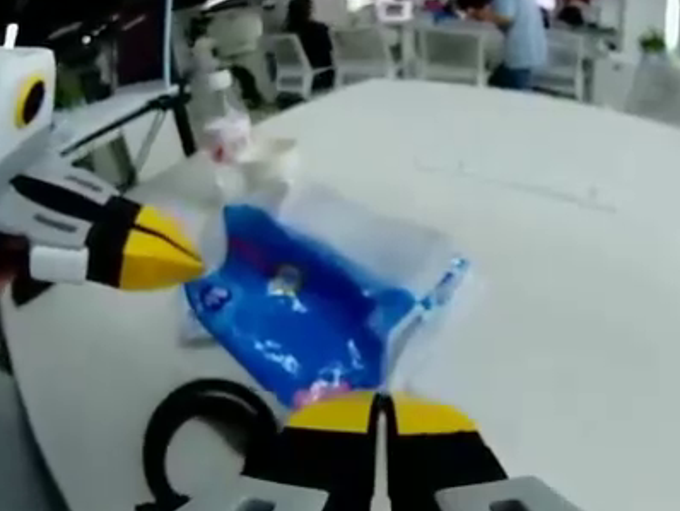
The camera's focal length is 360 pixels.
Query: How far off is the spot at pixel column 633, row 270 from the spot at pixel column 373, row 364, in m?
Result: approx. 0.306 m
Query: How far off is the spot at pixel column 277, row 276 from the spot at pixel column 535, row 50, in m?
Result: approx. 2.627 m
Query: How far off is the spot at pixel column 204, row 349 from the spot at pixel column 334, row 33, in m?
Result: approx. 2.743 m
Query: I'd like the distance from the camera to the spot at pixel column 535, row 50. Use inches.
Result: approx. 76.1 in
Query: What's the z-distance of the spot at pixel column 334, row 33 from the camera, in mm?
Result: approx. 2387 mm
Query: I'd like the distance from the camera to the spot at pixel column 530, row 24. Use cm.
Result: approx. 182.6 cm
